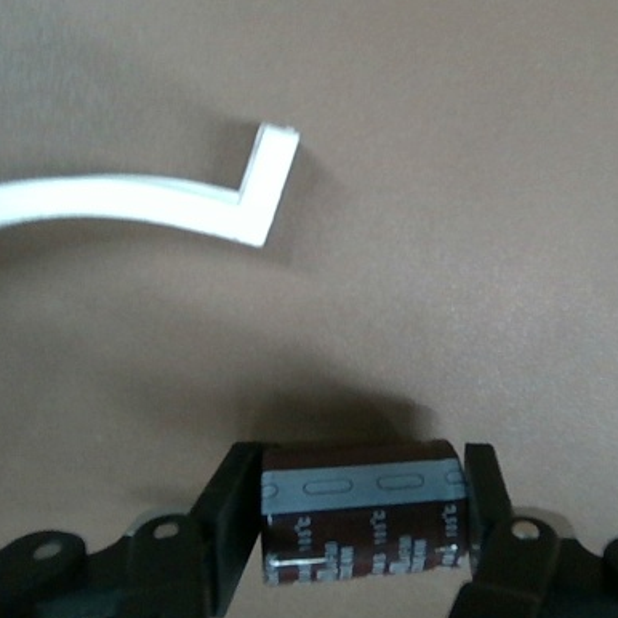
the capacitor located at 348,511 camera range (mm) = 129
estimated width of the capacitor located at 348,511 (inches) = 1.1
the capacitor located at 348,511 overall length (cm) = 4.3
